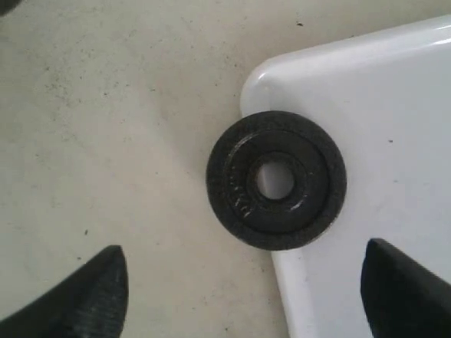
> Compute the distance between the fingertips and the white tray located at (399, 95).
18.1 centimetres
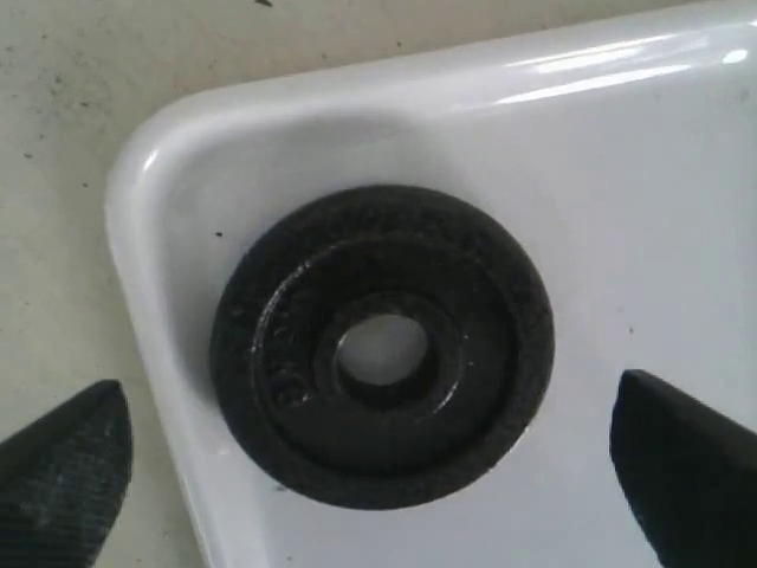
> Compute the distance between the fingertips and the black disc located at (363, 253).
4.3 centimetres
